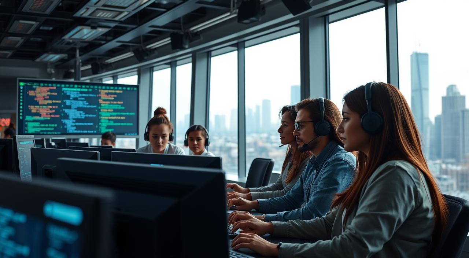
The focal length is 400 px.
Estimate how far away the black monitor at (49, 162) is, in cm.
190.9
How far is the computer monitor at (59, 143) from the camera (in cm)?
452.0
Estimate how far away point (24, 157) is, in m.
2.367
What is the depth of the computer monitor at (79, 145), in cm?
454.5
